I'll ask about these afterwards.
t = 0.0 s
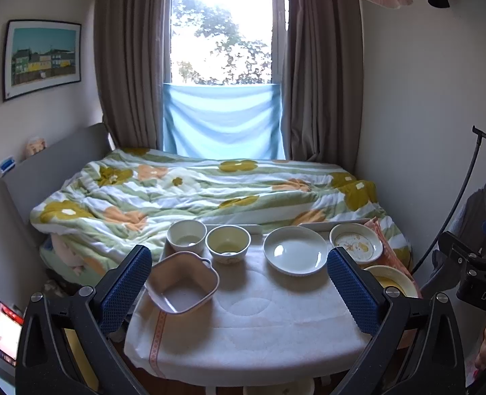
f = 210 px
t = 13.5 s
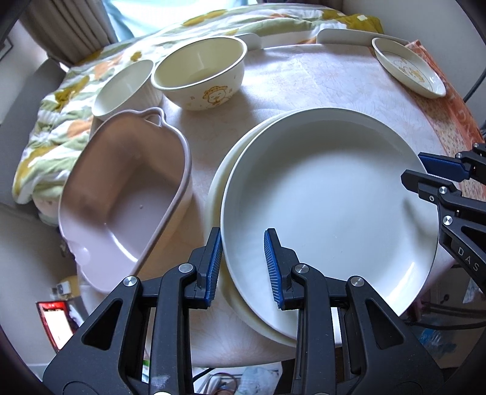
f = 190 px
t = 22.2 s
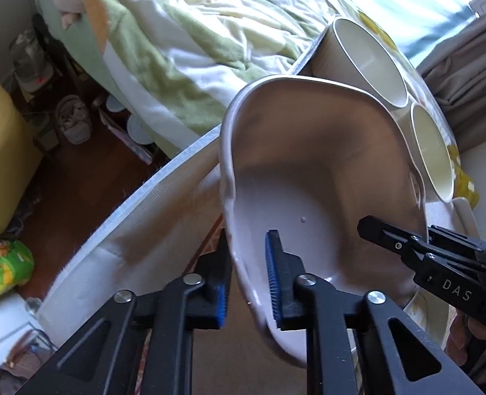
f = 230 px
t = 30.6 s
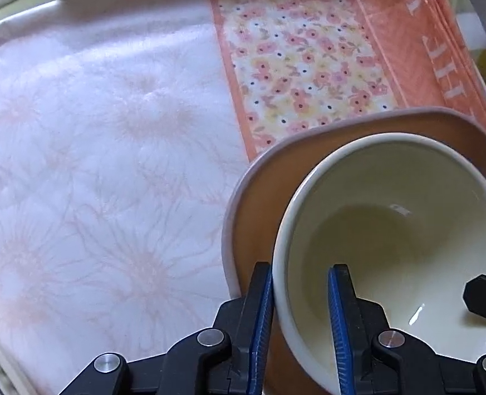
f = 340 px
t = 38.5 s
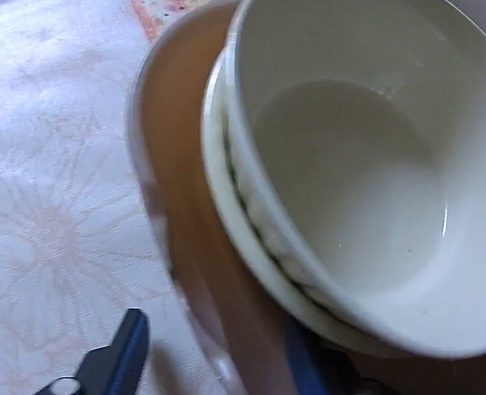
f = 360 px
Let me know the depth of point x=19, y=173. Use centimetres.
13.0
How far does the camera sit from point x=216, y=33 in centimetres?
10.2
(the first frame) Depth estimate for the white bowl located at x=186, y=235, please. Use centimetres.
58.3
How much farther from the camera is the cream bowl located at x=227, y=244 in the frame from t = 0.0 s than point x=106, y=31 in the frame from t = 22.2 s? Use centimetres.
27.7
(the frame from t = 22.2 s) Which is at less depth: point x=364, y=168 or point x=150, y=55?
point x=364, y=168
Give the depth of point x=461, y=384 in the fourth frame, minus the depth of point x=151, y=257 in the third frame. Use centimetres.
-5.8
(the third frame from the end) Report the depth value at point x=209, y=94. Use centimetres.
37.9
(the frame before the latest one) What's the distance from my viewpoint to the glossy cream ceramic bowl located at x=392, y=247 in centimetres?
14.8
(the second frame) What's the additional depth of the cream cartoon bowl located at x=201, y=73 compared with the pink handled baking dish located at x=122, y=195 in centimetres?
3.2
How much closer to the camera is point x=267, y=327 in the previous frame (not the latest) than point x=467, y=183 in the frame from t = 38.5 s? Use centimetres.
2.0
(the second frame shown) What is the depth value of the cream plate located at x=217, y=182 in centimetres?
13.6
